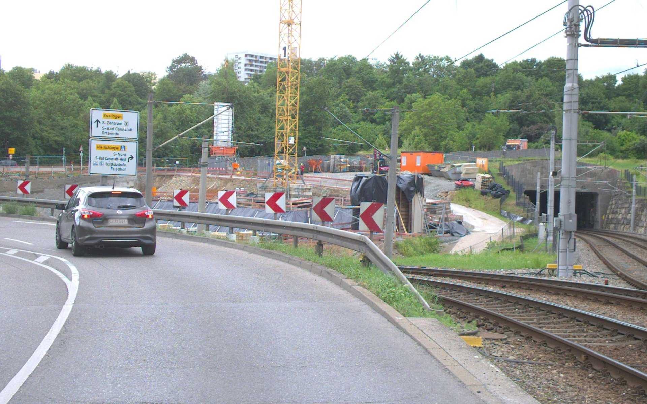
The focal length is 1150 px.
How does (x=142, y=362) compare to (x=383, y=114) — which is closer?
(x=142, y=362)

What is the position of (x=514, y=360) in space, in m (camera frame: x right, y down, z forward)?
(2.12, 1.77, 12.67)

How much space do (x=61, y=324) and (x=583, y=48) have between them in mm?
22588

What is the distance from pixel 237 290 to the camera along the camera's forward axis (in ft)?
60.7

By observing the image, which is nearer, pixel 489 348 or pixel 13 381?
pixel 13 381

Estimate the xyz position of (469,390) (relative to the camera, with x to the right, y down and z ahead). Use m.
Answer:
(1.22, 1.58, 9.51)

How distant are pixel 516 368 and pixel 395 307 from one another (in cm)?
402

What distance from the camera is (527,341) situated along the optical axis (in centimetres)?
1504

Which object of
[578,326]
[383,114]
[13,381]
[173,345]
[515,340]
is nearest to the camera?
[13,381]

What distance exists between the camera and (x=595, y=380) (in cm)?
1151

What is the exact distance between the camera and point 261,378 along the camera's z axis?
9994 mm

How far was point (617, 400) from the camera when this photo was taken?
33.4ft

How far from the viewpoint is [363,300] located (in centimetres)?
1698

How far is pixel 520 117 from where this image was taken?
107 feet

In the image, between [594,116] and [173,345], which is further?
[594,116]

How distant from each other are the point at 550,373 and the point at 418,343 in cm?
143

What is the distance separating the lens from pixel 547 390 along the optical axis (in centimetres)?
1053

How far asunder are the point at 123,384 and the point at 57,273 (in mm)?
12128

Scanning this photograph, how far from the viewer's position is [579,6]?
108 ft

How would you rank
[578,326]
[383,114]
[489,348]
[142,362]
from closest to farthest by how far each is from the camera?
1. [142,362]
2. [489,348]
3. [578,326]
4. [383,114]

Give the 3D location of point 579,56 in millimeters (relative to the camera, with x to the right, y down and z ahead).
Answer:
(7359, -4023, 32927)

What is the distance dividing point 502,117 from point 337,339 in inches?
825

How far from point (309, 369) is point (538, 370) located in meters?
2.73
